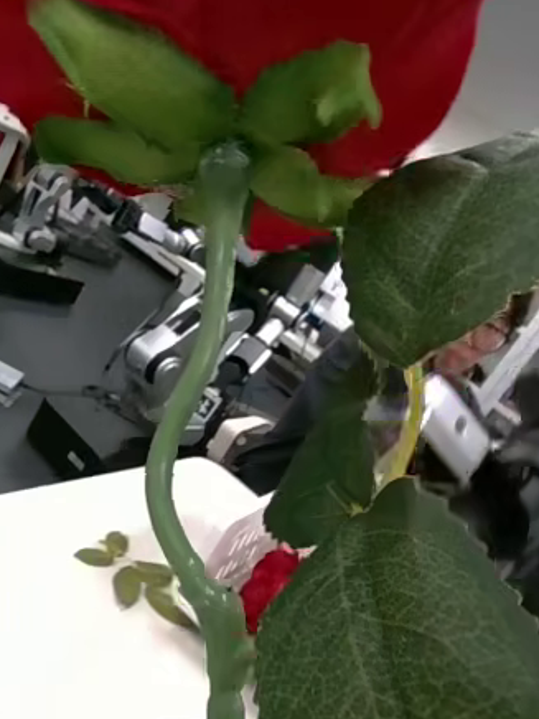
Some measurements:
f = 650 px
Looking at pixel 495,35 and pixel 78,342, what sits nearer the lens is pixel 78,342.
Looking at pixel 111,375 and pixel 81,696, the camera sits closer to pixel 81,696.
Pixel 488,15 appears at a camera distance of four hundred forty-five centimetres.
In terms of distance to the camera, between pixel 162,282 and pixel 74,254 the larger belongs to pixel 162,282.
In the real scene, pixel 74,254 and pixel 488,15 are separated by three hundred twenty-eight centimetres, point to point.
